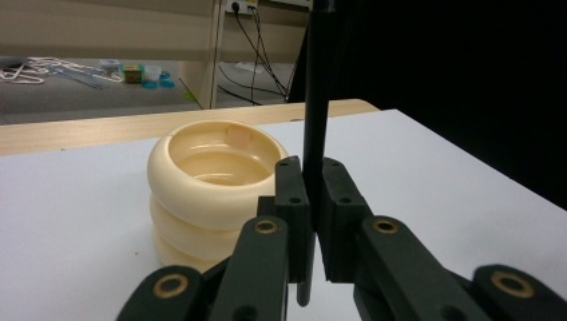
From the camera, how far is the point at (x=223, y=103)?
Close to 186.4 cm.
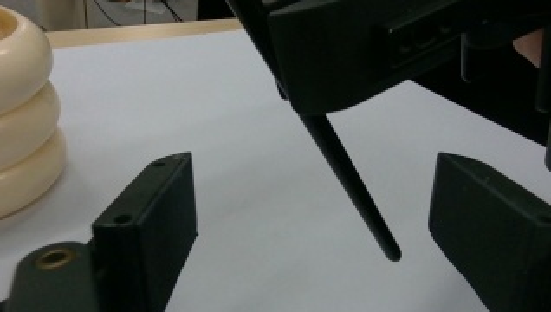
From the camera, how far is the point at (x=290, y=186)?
Close to 29.6 cm.
